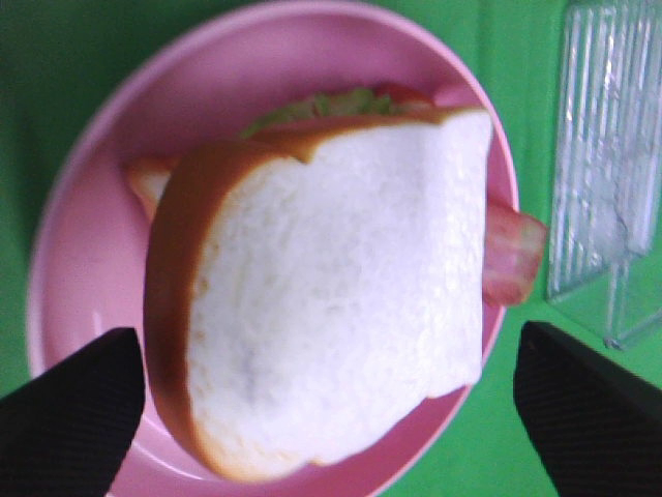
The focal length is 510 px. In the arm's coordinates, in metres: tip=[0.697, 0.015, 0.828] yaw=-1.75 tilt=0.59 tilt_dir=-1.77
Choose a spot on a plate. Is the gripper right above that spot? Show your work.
Plate: at (261, 56)
Spot straight below the gripper: (318, 350)
Error right in the picture ≈ 0.024 m (as if seen from straight overhead; perspective puts the point's pixel left of the landing spot)
Error up in the picture ≈ 0.063 m
Picture right, in the arm's axes = (cos(yaw), sin(yaw)) = (cos(-1.75), sin(-1.75)) = (-0.178, -0.984)
Picture up, in the arm's axes = (-sin(yaw), cos(yaw)) = (0.984, -0.178)
Move = error right × picture right + error up × picture up = 0.024 × (-0.178, -0.984) + 0.063 × (0.984, -0.178) = (0.058, -0.035) m
Target = tip + move = (0.697, 0.015) + (0.058, -0.035) = (0.755, -0.020) m
Length of the move = √(0.058² + (-0.035)²) = 0.068 m
Lined up (within 0.02 m)? 0.068 ≥ 0.02, so no
